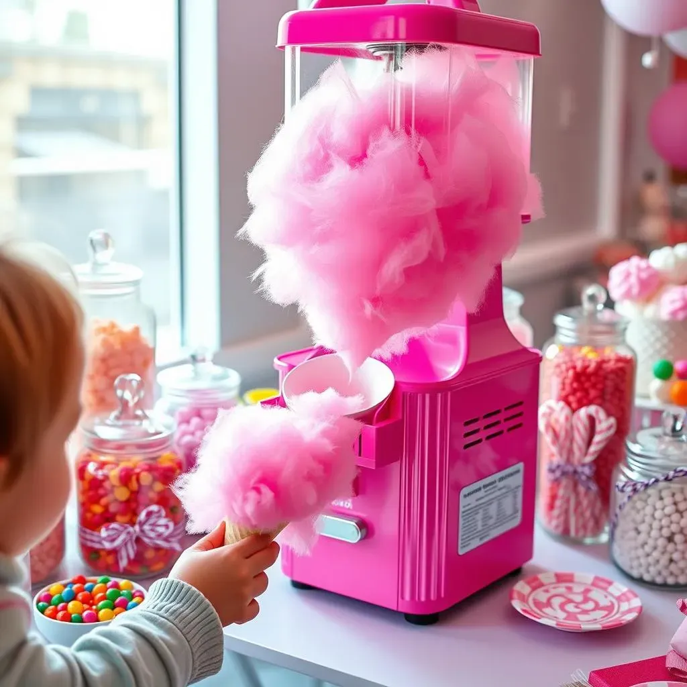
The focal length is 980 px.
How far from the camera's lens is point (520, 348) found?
100 centimetres

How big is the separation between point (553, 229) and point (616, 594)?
1.69 m

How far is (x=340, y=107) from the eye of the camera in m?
0.77

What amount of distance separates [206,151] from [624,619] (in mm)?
865

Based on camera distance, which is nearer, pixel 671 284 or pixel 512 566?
pixel 512 566

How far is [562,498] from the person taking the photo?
1171 millimetres

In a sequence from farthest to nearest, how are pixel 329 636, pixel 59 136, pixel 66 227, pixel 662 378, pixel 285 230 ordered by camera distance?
pixel 66 227
pixel 59 136
pixel 662 378
pixel 329 636
pixel 285 230

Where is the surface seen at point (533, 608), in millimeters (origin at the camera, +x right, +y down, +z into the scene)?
(190, 264, 973)

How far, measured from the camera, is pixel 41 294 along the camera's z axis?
613 millimetres

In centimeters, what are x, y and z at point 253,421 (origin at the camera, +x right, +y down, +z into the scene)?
(-7, 6, 75)

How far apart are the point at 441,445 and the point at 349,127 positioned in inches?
12.1

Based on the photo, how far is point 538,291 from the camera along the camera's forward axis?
245 centimetres

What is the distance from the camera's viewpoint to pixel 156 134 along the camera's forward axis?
1.96 m

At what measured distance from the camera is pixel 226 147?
142 centimetres

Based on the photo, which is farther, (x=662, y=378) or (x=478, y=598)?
(x=662, y=378)

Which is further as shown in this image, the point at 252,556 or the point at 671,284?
the point at 671,284

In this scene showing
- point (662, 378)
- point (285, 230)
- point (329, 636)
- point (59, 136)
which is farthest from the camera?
point (59, 136)

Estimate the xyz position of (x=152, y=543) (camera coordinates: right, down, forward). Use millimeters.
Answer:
(-202, 211, 1032)

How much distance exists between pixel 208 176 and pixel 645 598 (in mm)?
829

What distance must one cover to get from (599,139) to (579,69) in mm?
283

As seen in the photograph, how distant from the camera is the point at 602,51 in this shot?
9.05 ft

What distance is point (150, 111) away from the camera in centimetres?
193

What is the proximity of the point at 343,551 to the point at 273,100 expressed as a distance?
774 mm
